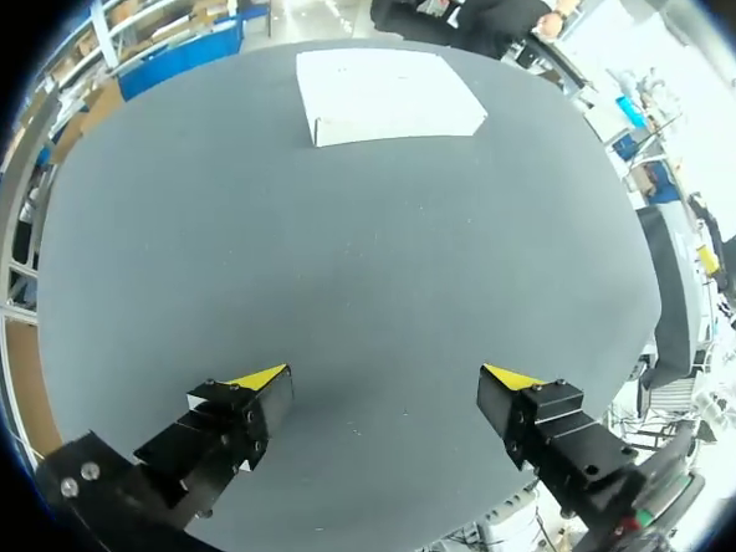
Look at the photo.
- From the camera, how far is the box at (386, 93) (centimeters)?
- The depth is 23.2 cm.
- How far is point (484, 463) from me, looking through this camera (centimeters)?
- Roughly 19.1 cm.
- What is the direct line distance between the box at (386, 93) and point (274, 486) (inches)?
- roughly 15.5 in
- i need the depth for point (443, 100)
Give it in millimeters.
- Approximately 245 mm.
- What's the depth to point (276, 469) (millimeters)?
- About 165 mm.
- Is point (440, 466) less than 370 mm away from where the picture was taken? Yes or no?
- Yes.
